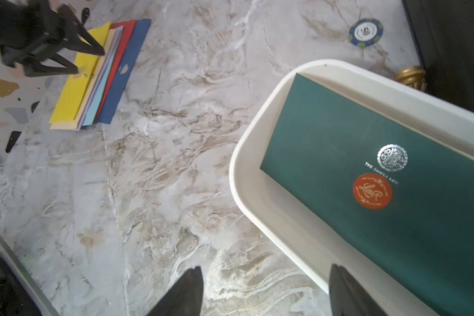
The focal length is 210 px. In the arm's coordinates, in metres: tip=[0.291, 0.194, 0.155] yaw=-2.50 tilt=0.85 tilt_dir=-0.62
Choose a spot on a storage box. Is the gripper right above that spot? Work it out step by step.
Storage box: pixel (244, 170)
Where the gripper would land: (298, 261)
Gap right in the picture ≈ -0.056 m
Gap up in the picture ≈ 0.078 m
Picture right, in the arm's axes = (cos(yaw), sin(yaw)) = (cos(-2.50), sin(-2.50)) = (-0.801, -0.598)
Picture up, in the arm's axes = (-sin(yaw), cos(yaw)) = (0.598, -0.801)
Move = gap right × picture right + gap up × picture up = -0.056 × (-0.801, -0.598) + 0.078 × (0.598, -0.801) = (0.091, -0.029) m
Target = tip + move = (0.291, 0.194) + (0.091, -0.029) = (0.382, 0.165) m
Length of the move = √(0.091² + (-0.029)²) = 0.096 m
Lined up (within 0.02 m)? 0.096 ≥ 0.02, so no
